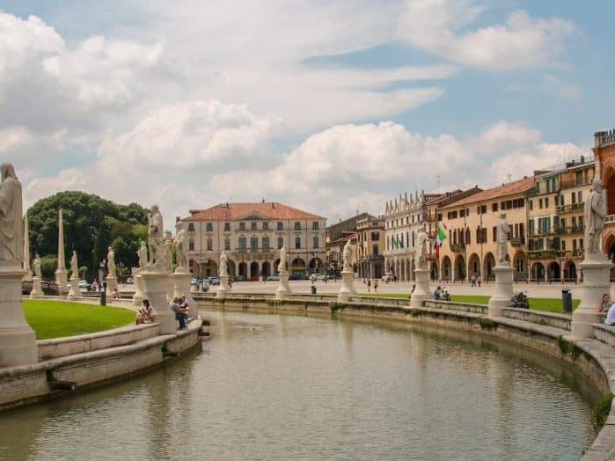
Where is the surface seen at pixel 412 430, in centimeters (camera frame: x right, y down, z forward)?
(194, 371, 1467)

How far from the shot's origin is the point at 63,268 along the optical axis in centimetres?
6762

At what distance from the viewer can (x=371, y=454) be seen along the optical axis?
13032mm

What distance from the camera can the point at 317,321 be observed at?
143 feet

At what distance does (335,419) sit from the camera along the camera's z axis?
15849 mm

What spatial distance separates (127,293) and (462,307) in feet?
132

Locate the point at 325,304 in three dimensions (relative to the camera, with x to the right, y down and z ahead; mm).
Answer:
(1150, 4607, 49210)

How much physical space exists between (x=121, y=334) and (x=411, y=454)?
38.1ft

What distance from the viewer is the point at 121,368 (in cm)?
2112

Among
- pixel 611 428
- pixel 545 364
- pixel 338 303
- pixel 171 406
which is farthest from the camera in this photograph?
pixel 338 303

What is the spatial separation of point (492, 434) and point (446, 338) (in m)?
16.9

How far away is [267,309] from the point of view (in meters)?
55.5

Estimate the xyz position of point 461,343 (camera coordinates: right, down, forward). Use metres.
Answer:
(5.61, 4.12, 28.76)

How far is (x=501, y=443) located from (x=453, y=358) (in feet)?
37.2

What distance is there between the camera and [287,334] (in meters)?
35.1

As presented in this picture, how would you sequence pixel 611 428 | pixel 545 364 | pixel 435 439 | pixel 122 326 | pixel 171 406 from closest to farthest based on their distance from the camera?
pixel 611 428 < pixel 435 439 < pixel 171 406 < pixel 545 364 < pixel 122 326

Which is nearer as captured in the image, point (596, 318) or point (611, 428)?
point (611, 428)

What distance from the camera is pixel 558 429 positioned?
14224 mm

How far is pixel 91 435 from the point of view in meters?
14.8

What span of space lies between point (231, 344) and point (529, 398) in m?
16.0

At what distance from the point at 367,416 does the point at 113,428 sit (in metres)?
4.97

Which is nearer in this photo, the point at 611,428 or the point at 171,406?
the point at 611,428
